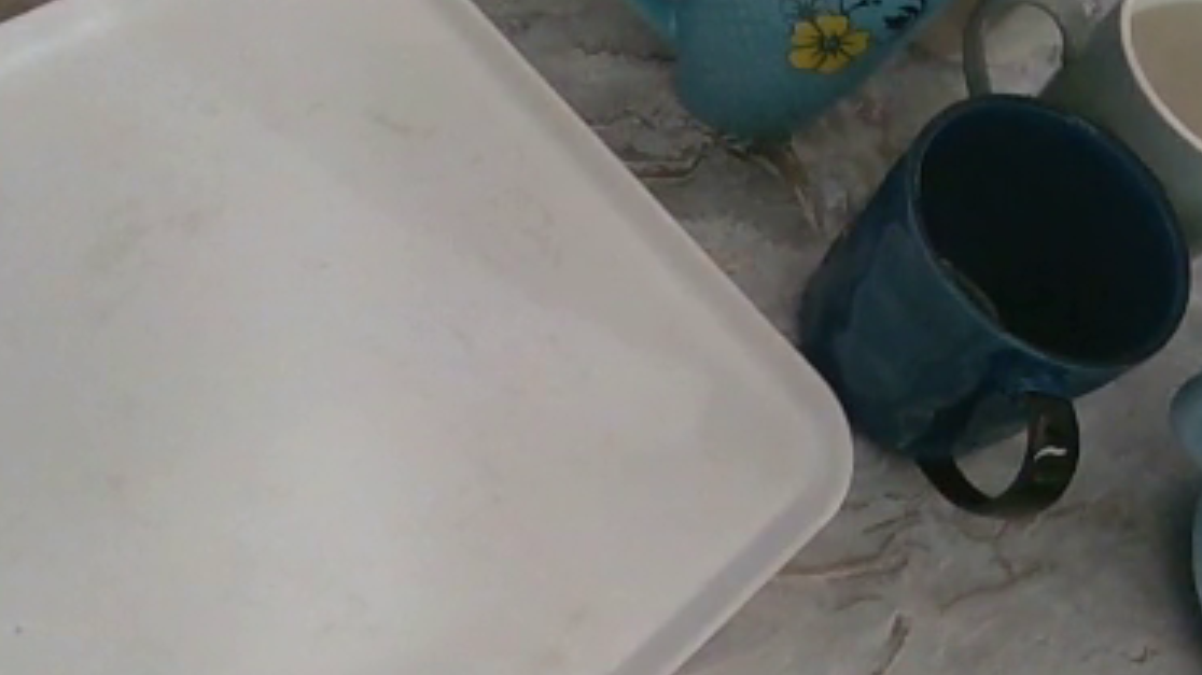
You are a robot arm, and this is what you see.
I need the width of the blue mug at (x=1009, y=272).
About 8.0 cm.
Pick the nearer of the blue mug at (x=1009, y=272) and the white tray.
The white tray.
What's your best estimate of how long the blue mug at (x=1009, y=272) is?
About 11.4 cm.
